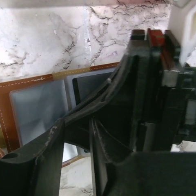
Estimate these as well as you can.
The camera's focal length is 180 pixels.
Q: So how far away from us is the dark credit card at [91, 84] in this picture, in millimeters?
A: About 194 millimeters from the camera.
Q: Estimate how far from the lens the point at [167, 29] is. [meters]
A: It's about 0.127 meters away.
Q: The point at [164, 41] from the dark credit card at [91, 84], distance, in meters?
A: The distance is about 0.093 meters.
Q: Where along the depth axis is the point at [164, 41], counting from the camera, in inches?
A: About 4.7 inches from the camera.
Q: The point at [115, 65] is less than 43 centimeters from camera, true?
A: yep
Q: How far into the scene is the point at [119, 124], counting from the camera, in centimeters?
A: The camera is 13.7 centimeters from the point at [119, 124].
